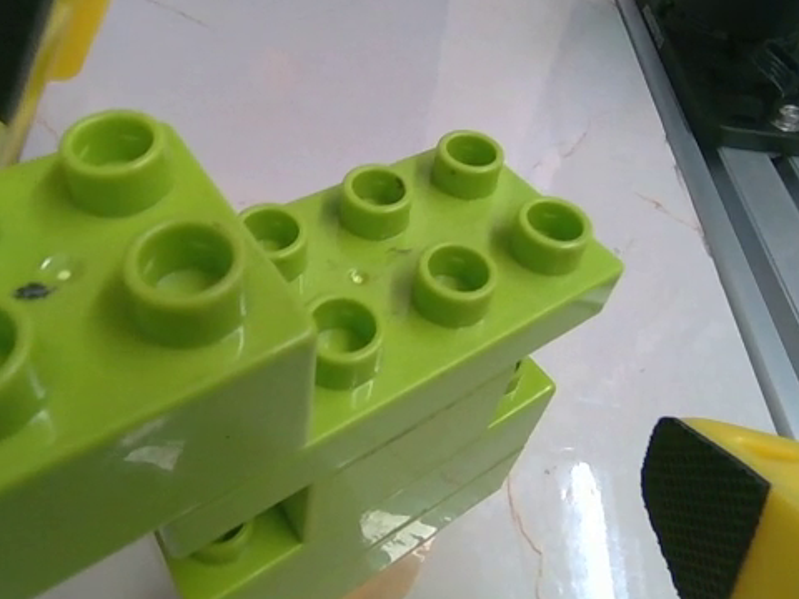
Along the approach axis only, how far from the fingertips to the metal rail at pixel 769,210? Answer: About 16.2 cm
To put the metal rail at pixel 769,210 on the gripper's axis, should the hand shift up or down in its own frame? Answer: Down
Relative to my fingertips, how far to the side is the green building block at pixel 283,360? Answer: Left: 0.4 cm
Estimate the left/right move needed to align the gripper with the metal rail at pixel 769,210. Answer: Right: 17.6 cm
